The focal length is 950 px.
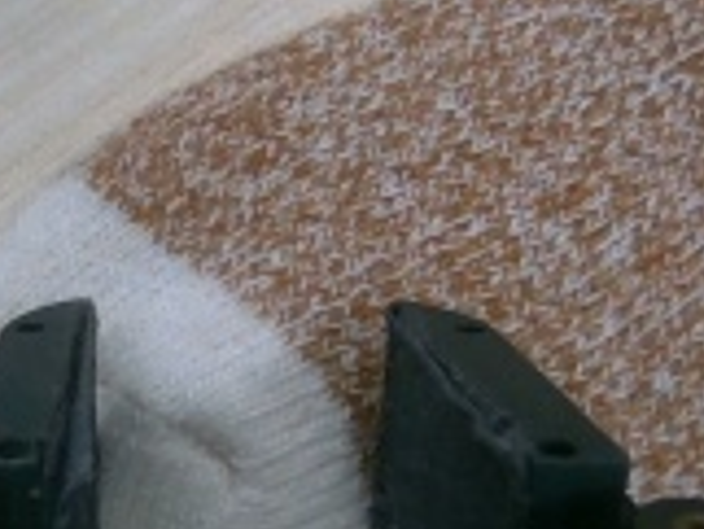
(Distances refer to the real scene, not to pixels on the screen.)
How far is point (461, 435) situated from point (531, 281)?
3.2 centimetres

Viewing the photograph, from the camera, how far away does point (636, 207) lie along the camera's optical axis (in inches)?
4.57

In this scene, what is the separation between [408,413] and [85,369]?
31mm

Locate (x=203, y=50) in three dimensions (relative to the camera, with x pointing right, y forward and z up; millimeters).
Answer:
(-22, 139, 31)

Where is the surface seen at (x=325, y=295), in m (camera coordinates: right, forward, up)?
(-0.003, 0.102, -0.003)

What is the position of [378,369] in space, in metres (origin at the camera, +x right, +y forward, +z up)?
(0.002, 0.102, -0.011)

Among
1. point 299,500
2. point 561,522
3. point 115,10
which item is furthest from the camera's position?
point 115,10

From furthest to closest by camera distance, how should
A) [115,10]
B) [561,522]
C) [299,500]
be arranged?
[115,10], [299,500], [561,522]

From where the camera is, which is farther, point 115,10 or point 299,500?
point 115,10

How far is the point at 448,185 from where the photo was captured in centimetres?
11.1

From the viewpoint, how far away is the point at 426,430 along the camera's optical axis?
88mm

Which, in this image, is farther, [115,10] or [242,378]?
[115,10]

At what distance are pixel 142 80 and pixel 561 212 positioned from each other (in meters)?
0.061

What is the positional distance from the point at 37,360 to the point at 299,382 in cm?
2.9

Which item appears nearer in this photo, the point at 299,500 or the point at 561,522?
the point at 561,522

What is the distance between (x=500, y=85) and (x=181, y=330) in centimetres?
5.0

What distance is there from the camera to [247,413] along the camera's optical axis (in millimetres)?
96

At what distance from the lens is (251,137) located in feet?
0.357

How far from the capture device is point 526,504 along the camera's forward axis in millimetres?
71

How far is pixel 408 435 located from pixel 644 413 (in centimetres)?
3.0

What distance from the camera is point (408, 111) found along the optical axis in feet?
0.377

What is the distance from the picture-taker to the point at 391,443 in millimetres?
96

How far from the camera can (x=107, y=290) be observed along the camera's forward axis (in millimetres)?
99
